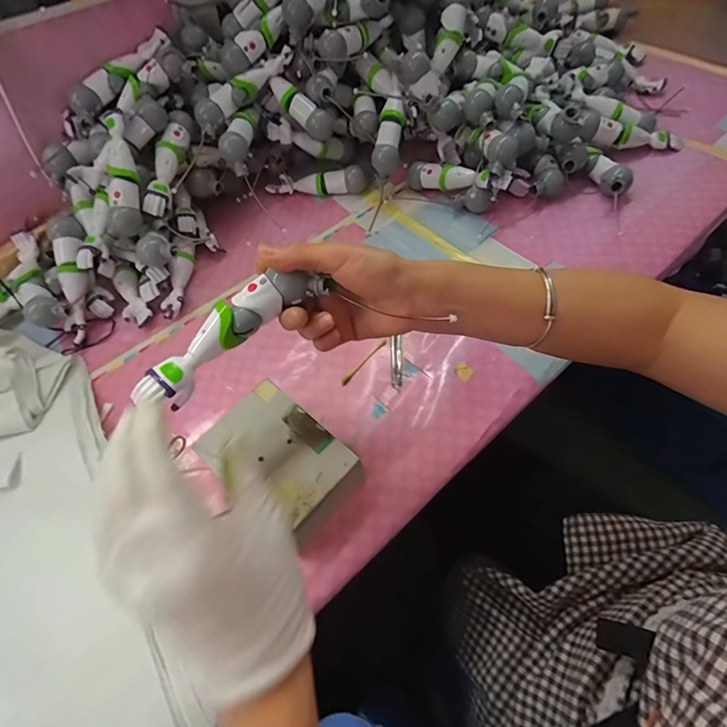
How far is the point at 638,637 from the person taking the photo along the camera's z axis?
1.124 feet

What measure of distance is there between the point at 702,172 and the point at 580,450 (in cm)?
41.3

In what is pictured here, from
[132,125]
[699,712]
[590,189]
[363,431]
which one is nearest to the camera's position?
[699,712]

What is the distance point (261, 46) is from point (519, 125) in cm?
34.0

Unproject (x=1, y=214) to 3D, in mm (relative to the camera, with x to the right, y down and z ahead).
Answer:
(-486, -200, 569)

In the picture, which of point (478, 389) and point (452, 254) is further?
point (452, 254)

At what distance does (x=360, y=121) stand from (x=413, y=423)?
1.353ft

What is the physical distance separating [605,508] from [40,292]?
782 millimetres

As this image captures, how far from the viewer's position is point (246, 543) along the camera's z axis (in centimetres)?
21.0

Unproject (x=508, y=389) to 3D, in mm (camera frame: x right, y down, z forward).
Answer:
(150, 27, 438)

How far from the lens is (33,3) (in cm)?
46.4

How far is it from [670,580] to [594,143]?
0.544m

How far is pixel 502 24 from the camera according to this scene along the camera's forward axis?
1.964ft

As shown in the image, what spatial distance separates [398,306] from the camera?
0.303 m

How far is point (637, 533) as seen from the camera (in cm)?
46.1

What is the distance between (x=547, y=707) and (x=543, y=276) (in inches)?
15.74

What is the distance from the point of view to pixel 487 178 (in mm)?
526

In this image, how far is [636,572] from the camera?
0.428m

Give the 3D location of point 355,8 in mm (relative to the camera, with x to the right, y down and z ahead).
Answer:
(-10, -445, 530)

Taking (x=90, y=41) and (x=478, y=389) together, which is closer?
(x=478, y=389)

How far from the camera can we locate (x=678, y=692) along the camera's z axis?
0.234 metres

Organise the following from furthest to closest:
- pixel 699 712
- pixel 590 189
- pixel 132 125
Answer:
1. pixel 590 189
2. pixel 132 125
3. pixel 699 712

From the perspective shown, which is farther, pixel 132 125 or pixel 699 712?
pixel 132 125
